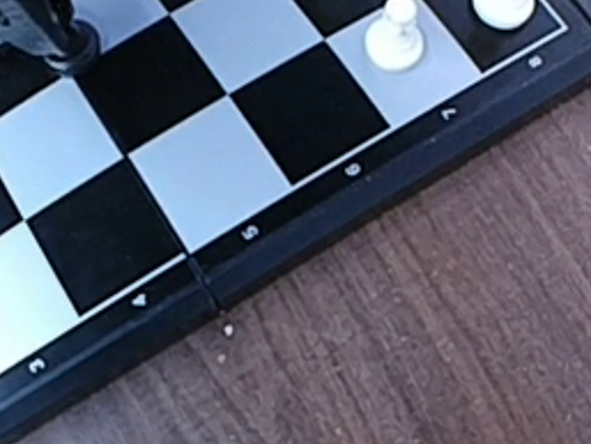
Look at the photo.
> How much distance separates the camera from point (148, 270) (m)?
approximately 0.197 m
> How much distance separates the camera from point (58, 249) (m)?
approximately 0.199 m
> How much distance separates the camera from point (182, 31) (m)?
approximately 0.217 m
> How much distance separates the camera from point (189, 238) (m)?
approximately 0.200 m
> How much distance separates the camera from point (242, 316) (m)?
approximately 0.211 m
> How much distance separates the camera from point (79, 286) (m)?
approximately 0.196 m
